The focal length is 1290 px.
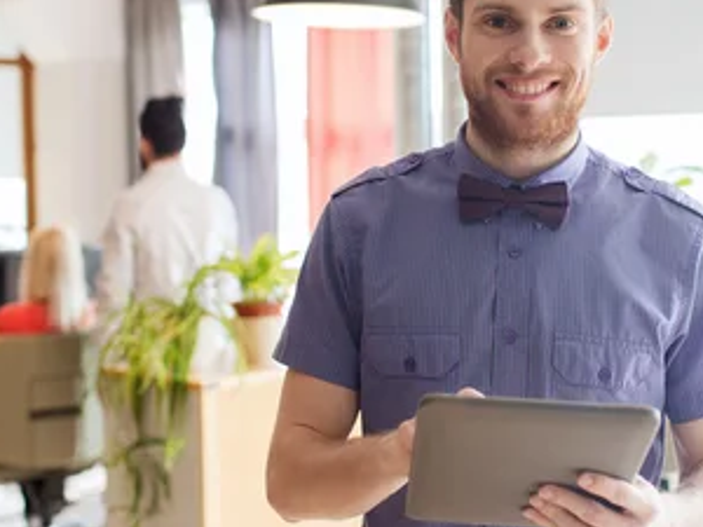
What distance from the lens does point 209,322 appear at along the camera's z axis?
4126 mm

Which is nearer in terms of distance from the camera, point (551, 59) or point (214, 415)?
point (551, 59)

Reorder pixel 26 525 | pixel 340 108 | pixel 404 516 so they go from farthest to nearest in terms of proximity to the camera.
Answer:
pixel 340 108 > pixel 26 525 > pixel 404 516

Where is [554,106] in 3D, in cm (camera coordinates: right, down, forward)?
(23, -18, 147)

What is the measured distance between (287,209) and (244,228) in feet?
0.90

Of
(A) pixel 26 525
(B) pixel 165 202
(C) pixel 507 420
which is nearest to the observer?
(C) pixel 507 420

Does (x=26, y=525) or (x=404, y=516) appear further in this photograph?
(x=26, y=525)

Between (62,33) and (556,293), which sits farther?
(62,33)

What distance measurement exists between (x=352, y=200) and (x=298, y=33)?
596 centimetres

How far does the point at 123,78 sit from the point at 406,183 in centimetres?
709

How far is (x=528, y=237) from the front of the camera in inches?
60.3

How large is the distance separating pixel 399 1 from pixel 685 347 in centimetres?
264

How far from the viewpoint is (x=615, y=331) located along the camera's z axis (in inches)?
59.4

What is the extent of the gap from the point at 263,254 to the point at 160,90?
169 inches

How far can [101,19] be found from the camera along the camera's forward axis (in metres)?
8.38

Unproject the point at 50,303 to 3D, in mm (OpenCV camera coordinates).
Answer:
(-1102, 143, 4846)

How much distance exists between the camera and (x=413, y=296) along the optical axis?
1.53 meters

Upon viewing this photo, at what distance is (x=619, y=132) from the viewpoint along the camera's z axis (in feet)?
20.2

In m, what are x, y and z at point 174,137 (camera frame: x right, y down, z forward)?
(-0.64, -0.46, 4.70)

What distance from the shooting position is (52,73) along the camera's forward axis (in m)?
8.34

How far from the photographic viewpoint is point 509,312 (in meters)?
1.52

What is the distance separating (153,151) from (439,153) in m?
3.18

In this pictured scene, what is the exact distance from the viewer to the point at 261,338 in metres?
4.06
